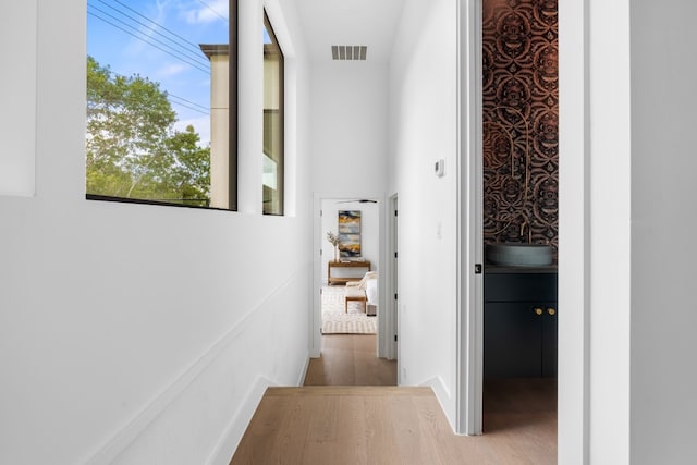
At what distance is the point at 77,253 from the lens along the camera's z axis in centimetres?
74

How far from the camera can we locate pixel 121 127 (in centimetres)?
106

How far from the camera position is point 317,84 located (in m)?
5.05

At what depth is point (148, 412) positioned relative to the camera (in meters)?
0.98

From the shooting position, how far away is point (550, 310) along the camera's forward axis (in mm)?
2553

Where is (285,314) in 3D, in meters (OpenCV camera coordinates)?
(-0.50, 0.65, 3.17)

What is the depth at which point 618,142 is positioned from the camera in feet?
2.82

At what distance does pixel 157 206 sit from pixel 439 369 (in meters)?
1.86

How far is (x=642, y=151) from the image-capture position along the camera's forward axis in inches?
32.4

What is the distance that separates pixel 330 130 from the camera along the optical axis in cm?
505

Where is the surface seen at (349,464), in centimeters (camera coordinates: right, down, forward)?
(0, 96, 165)

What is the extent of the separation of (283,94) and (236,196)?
6.43 feet

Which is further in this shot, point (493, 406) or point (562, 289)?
point (493, 406)

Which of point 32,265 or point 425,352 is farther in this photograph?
point 425,352

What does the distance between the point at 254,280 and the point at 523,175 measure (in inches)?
85.8

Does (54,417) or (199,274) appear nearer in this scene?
(54,417)

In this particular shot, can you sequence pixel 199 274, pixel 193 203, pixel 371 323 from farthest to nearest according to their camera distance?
1. pixel 371 323
2. pixel 193 203
3. pixel 199 274

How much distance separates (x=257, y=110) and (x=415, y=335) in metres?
2.11

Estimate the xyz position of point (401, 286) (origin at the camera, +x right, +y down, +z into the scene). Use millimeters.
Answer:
(543, 560, 4082)

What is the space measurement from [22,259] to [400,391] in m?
2.17

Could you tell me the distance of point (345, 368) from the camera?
4.62m

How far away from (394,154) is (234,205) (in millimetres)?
2655

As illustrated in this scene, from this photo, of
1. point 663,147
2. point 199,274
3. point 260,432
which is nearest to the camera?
point 663,147
